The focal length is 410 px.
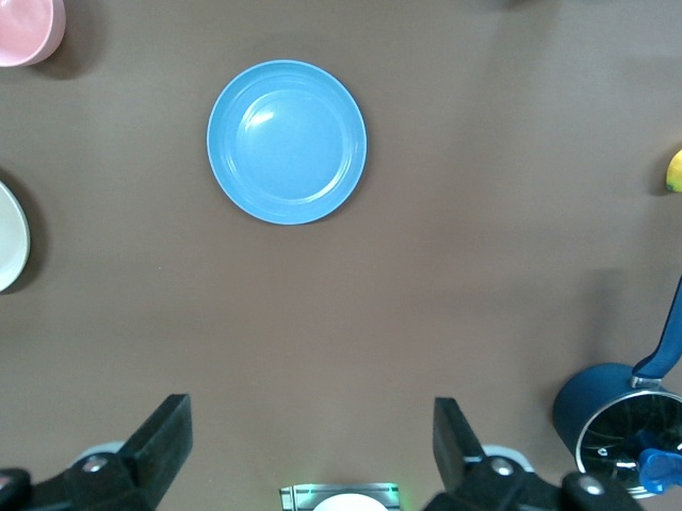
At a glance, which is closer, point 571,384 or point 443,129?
point 443,129

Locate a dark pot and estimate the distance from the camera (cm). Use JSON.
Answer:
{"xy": [622, 419], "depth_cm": 53.8}

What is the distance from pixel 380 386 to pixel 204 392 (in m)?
0.270

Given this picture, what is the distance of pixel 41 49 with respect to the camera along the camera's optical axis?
46.3cm

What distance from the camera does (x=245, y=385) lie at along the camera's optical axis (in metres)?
0.625

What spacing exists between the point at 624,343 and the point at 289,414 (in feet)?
1.670

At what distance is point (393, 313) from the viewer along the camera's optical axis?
58.9 cm

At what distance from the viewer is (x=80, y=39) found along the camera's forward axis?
1.657ft

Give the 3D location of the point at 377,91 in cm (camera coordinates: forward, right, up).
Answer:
(51.3, 4.3, 20.8)

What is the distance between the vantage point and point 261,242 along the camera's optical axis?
0.566 m

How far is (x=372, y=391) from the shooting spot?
0.623m

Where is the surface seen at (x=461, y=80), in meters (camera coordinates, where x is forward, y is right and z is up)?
(0.508, 0.146, 0.219)

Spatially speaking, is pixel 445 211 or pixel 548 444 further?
pixel 548 444

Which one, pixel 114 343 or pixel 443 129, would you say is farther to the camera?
pixel 114 343

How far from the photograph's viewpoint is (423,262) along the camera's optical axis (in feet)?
1.866

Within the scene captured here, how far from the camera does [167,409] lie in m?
0.135

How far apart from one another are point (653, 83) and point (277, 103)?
0.465m

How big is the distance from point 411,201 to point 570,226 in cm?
21.7
